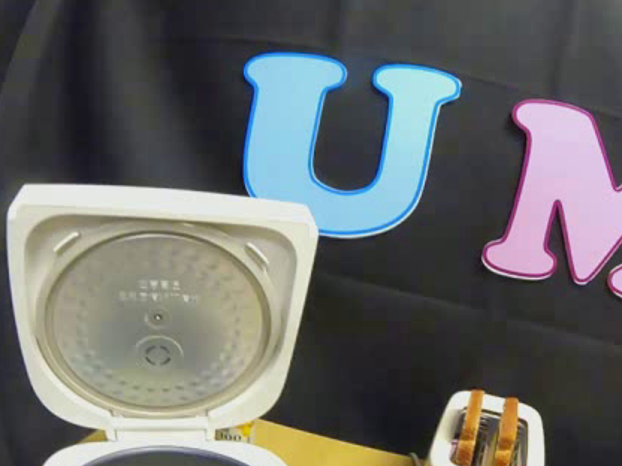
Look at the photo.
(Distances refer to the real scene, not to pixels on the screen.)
The straight-line distance between pixel (79, 256) and pixel (443, 156) is 0.50 m.
Pixel (494, 202) lies at a distance from pixel (349, 447) of about 0.47 m.
In camera coordinates, pixel (494, 202) has a depth of 0.64 m.
The real-world distance between pixel (162, 35) and pixel (207, 226) is approximately 0.60 m.
